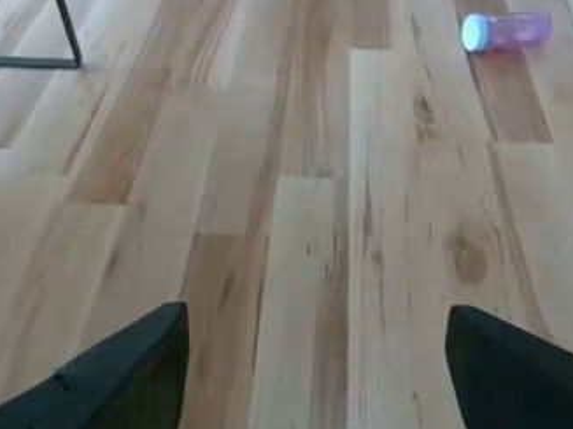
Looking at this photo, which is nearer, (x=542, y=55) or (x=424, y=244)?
(x=424, y=244)

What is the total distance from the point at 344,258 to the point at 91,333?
0.137 metres

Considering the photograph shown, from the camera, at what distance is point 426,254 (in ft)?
1.017

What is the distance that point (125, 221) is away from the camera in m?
0.328

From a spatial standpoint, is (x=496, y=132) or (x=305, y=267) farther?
(x=496, y=132)

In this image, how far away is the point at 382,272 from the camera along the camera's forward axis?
0.303 metres

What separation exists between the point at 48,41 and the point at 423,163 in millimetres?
312

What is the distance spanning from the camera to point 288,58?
436mm

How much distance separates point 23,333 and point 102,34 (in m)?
0.275

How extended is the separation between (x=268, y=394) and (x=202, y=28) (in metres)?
0.317

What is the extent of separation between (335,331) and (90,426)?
0.743 ft

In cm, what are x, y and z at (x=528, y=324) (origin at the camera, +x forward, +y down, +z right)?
(28.1, 5.5, 12.0)

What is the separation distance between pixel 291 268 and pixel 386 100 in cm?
16.0

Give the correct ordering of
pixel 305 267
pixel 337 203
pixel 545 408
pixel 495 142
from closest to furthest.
pixel 545 408 < pixel 305 267 < pixel 337 203 < pixel 495 142

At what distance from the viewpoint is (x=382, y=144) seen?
1.213ft

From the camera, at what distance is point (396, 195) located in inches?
13.41

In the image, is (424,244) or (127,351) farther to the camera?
(424,244)

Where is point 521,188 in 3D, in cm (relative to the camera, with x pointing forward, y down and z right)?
(34.3, -1.6, 14.1)

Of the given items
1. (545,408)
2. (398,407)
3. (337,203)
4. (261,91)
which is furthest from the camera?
(261,91)

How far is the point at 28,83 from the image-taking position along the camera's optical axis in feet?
1.370

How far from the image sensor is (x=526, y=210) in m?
0.331

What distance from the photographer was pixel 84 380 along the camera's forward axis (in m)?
0.070

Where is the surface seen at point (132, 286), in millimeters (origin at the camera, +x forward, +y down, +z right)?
(297, 38, -82)
